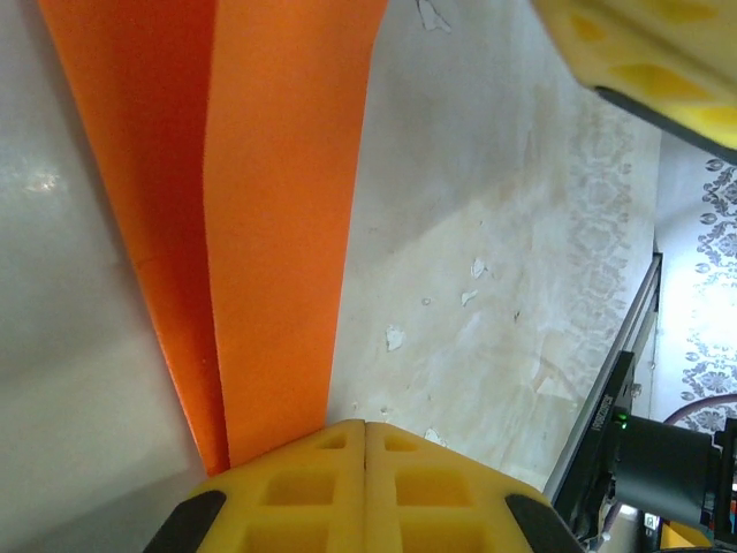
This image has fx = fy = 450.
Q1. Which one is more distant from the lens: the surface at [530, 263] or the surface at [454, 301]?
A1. the surface at [530, 263]

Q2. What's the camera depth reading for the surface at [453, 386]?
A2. 13.9 cm

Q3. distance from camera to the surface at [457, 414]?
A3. 14.4 cm

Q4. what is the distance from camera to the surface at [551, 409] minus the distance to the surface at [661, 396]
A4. -37.4 cm

